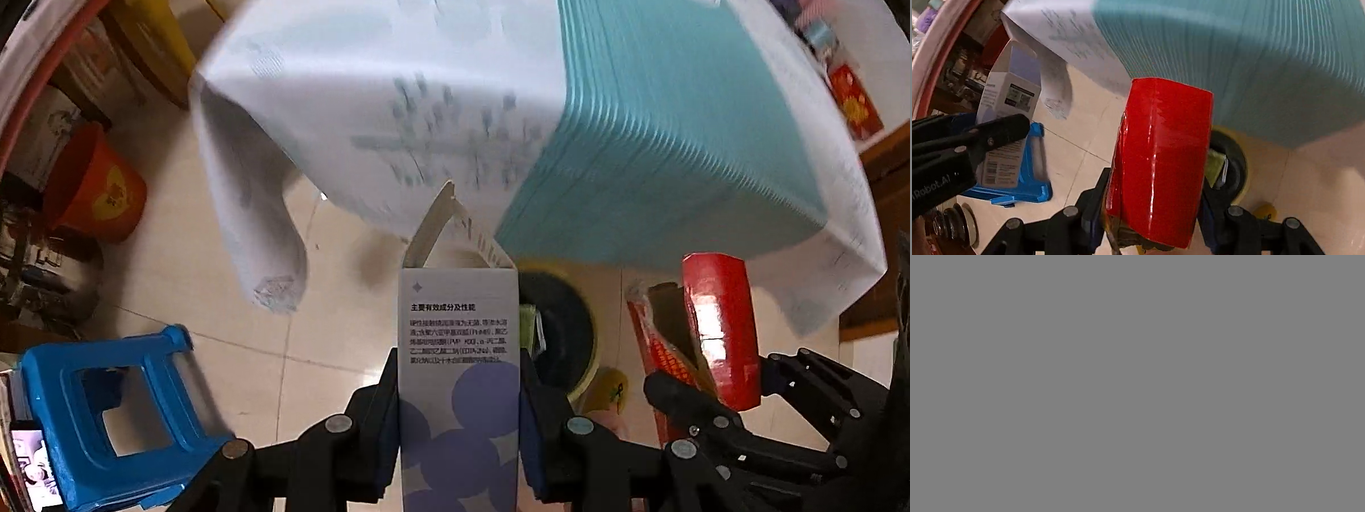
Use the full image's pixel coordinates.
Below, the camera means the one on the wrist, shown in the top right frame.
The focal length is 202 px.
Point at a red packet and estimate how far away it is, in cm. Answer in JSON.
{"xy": [1162, 160], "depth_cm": 8.8}
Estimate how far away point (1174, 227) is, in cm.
8.1
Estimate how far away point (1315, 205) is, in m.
0.56
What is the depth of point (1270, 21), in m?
0.10
